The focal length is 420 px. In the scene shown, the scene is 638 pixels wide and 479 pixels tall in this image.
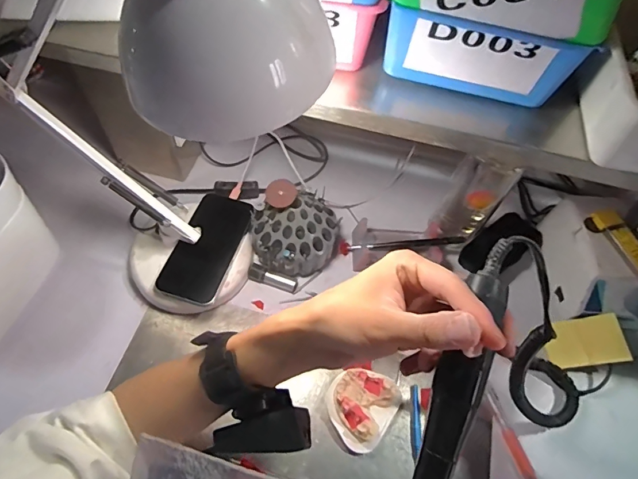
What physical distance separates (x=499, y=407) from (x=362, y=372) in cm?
15.8

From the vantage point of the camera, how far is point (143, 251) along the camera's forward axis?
0.50 m

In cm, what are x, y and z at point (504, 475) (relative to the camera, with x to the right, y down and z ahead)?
(18.0, 23.0, 42.4)

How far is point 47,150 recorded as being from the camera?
62.5 centimetres

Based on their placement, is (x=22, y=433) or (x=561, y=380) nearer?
(x=22, y=433)

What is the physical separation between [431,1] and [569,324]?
394 mm

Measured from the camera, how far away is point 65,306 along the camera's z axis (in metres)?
0.47

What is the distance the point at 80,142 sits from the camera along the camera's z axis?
1.340 feet

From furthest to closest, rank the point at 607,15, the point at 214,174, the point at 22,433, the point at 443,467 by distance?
the point at 214,174 → the point at 22,433 → the point at 607,15 → the point at 443,467

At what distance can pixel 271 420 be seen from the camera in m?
0.31

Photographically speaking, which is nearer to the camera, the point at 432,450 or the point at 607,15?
the point at 432,450

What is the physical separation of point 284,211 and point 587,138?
0.946ft

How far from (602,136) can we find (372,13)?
18.8 centimetres

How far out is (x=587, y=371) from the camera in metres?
0.49

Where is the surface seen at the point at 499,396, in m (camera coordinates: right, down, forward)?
(0.197, 0.171, 0.474)

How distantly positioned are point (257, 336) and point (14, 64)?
292 mm

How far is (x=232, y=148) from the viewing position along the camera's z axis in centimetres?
61.7

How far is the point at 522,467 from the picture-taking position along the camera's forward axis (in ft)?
1.40

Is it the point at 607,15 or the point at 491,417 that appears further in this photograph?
the point at 491,417

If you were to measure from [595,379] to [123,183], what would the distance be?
0.55m

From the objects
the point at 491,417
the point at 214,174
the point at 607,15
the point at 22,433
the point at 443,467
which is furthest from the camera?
the point at 214,174

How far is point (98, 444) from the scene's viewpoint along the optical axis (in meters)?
0.33

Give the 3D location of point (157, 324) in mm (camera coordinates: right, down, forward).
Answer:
(-187, 97, 480)
